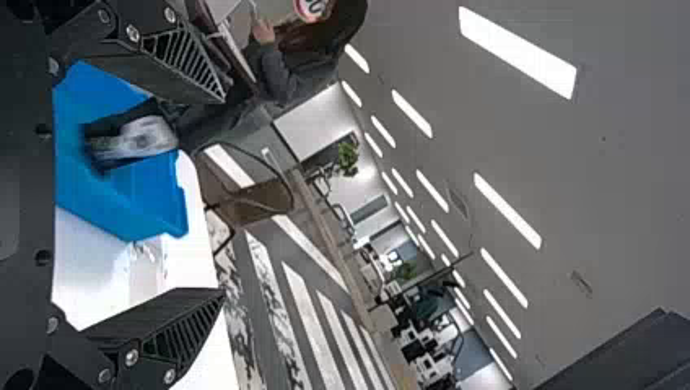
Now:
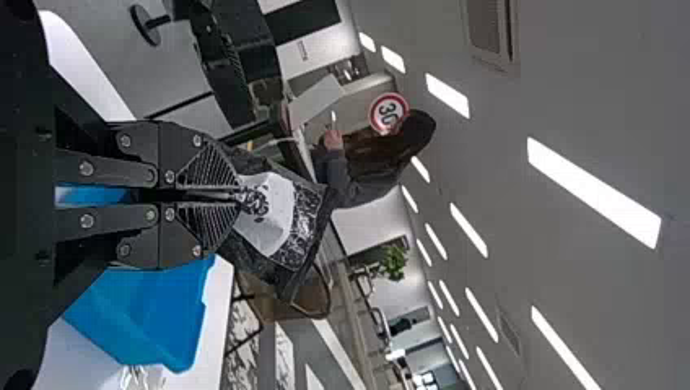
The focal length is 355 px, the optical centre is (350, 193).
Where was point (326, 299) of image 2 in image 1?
[288, 199]
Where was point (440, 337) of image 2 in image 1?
[398, 219]
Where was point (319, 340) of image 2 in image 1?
[289, 240]
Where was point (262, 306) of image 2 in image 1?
[229, 212]
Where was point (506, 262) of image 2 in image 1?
[449, 138]
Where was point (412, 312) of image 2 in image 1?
[371, 203]
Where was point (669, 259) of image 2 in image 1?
[582, 106]
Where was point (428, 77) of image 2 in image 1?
out of view
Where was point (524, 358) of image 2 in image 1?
[471, 219]
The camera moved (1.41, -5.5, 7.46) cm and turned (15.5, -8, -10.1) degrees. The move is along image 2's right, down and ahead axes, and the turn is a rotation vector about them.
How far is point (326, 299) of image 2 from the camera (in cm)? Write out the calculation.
In image 1: (288, 199)
Lens distortion: small
Corrected for the turn = (288, 199) rotated by (-15.5, 8, 10.1) degrees = (328, 290)
Disparity in y = 290 - 299 = -9 px, too small to triangulate
Estimated depth ≈ 198.5 cm
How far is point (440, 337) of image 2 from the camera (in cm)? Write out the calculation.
In image 1: (398, 219)
Lens distortion: small
Corrected for the turn = (398, 219) rotated by (-15.5, 8, 10.1) degrees = (440, 336)
Disparity in y = 336 - 337 = -1 px, too small to triangulate
Estimated depth ≈ 1005.3 cm
